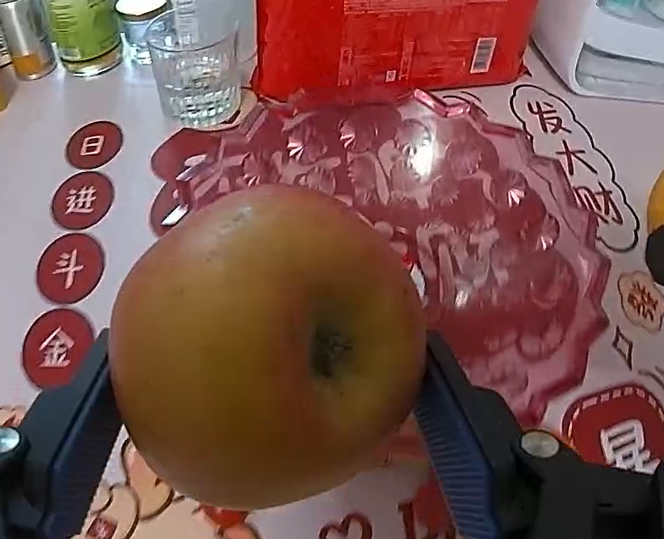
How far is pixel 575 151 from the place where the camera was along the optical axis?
464mm

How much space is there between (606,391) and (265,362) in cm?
33.0

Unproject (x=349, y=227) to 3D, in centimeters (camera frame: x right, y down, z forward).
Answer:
(0.3, -0.7, 9.4)

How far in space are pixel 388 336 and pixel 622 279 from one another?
366 mm

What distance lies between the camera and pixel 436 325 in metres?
0.35

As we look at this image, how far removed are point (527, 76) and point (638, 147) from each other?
0.488ft

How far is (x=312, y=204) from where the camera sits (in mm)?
92

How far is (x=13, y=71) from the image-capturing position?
0.48 meters

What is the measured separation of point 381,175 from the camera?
1.296ft

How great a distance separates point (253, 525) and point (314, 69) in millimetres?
358

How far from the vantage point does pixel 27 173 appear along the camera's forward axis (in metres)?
0.40

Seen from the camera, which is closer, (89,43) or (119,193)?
(119,193)

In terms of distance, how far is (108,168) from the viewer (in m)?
0.41

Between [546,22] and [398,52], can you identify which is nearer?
[398,52]

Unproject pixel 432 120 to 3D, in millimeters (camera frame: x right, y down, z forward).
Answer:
(79, -111, 382)

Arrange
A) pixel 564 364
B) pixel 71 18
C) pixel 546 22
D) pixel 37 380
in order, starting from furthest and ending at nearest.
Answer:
pixel 546 22, pixel 71 18, pixel 37 380, pixel 564 364

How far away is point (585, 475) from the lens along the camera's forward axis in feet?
0.23

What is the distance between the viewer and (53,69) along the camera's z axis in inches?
19.07

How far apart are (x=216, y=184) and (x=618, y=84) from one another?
1.558 ft

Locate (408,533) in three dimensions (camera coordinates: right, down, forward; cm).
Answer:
(4.7, 15.2, 27.0)

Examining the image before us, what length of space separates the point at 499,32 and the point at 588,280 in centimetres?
27.8

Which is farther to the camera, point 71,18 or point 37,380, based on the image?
point 71,18

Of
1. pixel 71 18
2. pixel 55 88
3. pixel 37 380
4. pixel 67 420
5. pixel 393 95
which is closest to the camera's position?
pixel 67 420
